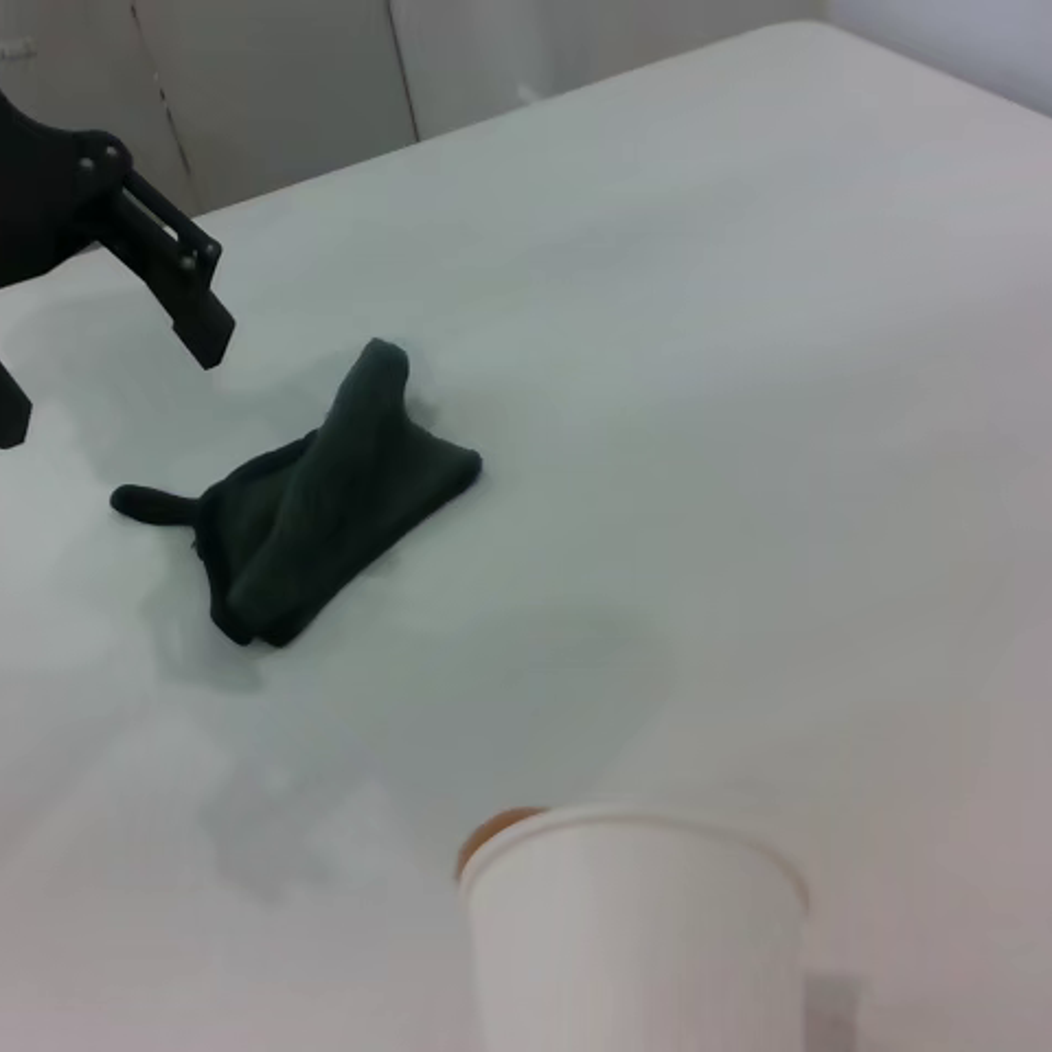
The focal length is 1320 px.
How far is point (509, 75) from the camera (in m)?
1.482
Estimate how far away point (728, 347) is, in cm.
51.6
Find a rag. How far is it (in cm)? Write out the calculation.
Location: (321, 502)
Edge pixels: (205, 564), (404, 392)
Size in pixels = √((404 - 205)² + (564 - 392)²) = 263 px
Actual size ≈ 9.7 cm
Depth = focal length · actual size / size in pixels = 1320 · 9.7 / 263 = 48.7 cm
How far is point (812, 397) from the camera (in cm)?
48.0
